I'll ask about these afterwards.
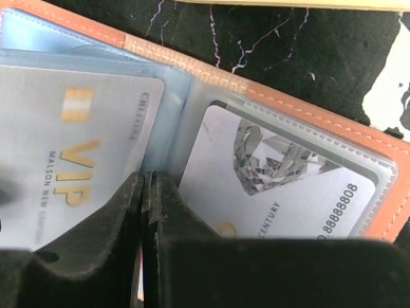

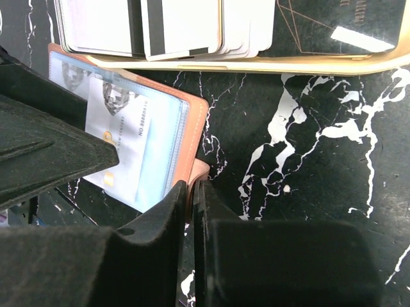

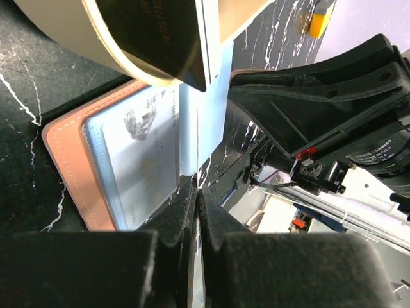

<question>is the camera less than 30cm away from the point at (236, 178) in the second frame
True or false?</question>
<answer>True.</answer>
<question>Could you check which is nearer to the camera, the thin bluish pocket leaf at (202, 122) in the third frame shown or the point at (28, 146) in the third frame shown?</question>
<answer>The point at (28, 146) in the third frame shown.</answer>
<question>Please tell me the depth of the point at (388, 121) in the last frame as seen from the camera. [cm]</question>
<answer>Roughly 17.7cm.</answer>
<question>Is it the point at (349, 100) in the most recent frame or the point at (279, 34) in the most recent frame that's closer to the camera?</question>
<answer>The point at (349, 100) in the most recent frame.</answer>
